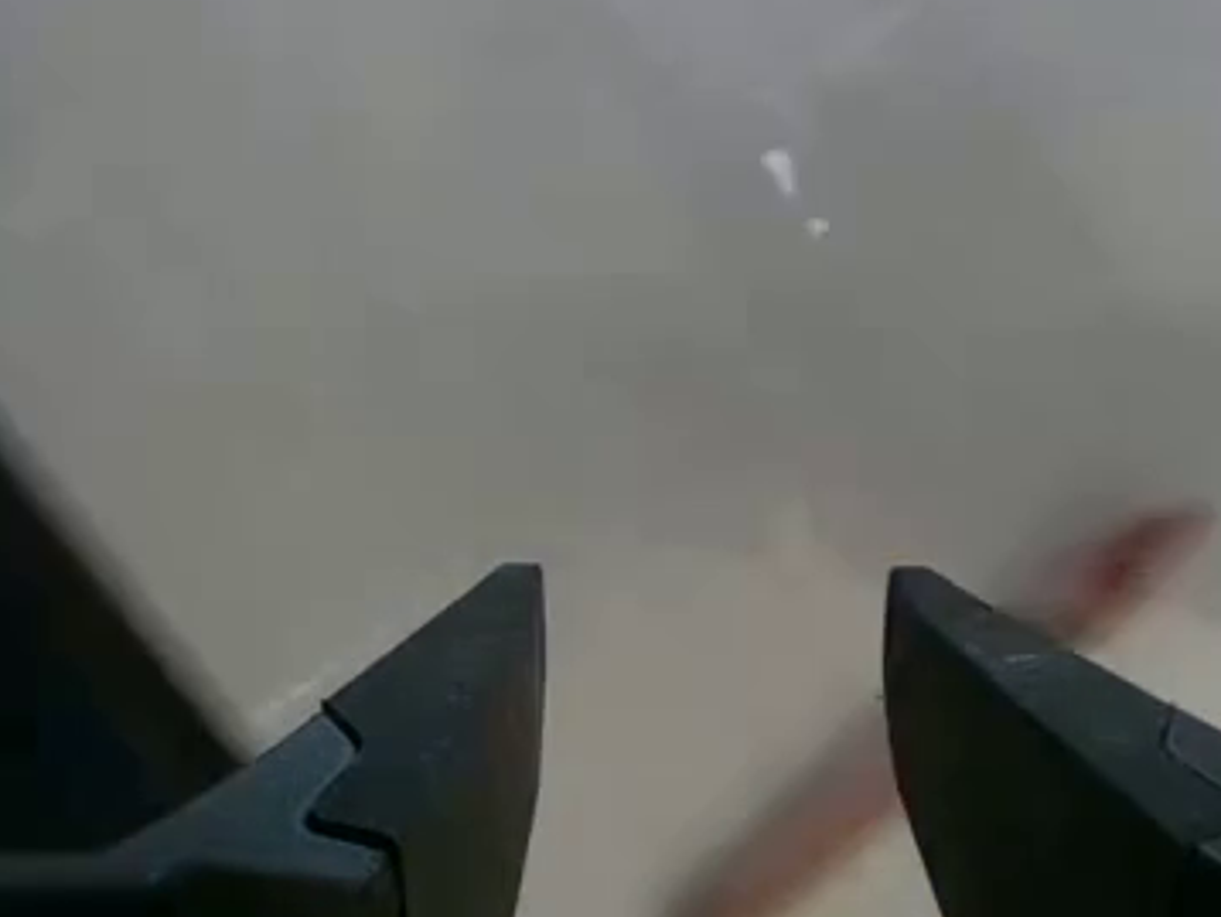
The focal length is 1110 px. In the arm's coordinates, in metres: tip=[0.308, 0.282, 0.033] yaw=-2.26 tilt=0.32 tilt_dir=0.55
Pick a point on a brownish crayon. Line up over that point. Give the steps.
Brownish crayon: pixel (813, 823)
Going straight down, the gripper lands at: (791, 538)
Error right in the image ≈ 0.005 m
Error up in the image ≈ -0.039 m
Image right, in the arm's axes = (cos(yaw), sin(yaw)) = (cos(-2.26), sin(-2.26)) = (-0.636, -0.772)
Image up, in the arm's axes = (-sin(yaw), cos(yaw)) = (0.772, -0.636)
Move = error right × image right + error up × image up = 0.005 × (-0.636, -0.772) + (-0.039) × (0.772, -0.636) = (-0.033, 0.021) m
Goal = tip + move = (0.308, 0.282) + (-0.033, 0.021) = (0.275, 0.303) m
Distance to move = √((-0.033)² + 0.021²) = 0.039 m
Lined up to begin with (within 0.02 m)? 0.039 ≥ 0.02, so no
